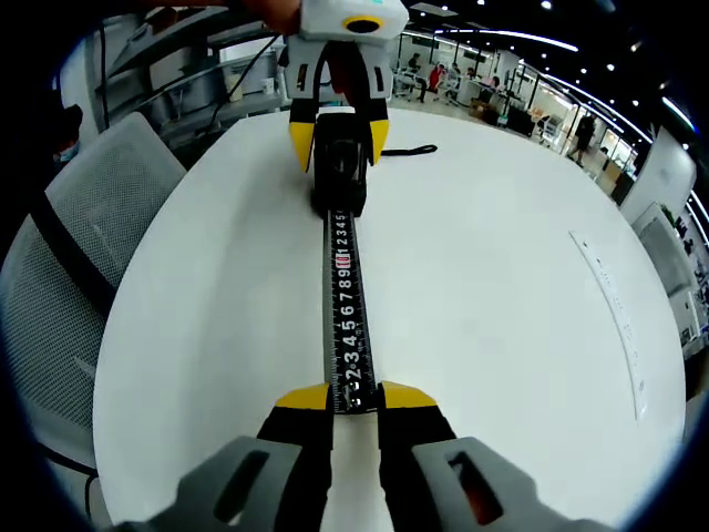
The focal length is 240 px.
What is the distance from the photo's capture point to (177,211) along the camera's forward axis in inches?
8.66

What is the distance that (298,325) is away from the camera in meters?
0.151

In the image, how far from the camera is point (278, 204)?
0.223 m

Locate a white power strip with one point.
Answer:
[613, 310]

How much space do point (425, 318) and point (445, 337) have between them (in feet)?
0.065

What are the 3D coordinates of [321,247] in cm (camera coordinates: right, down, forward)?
(-3.1, -2.2, 19.1)

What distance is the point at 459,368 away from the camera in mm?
137

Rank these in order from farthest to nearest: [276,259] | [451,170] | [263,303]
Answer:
[451,170] > [276,259] > [263,303]

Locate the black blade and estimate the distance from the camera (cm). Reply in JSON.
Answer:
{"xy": [343, 305], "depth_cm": 14.5}

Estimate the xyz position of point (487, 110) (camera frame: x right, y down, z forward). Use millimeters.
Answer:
(2509, -3192, 3199)

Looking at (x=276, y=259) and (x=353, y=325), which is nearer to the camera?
(x=353, y=325)

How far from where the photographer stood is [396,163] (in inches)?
11.19

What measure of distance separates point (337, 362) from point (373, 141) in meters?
0.188

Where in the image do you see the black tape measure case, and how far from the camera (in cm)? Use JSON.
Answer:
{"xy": [339, 169], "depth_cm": 17.1}

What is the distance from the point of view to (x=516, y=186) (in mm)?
291

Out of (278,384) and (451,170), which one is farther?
(451,170)

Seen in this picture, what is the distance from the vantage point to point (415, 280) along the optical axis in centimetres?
17.7

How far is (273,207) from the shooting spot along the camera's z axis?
22.0 cm

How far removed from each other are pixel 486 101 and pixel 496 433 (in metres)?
5.430

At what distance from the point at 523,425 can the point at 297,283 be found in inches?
7.91
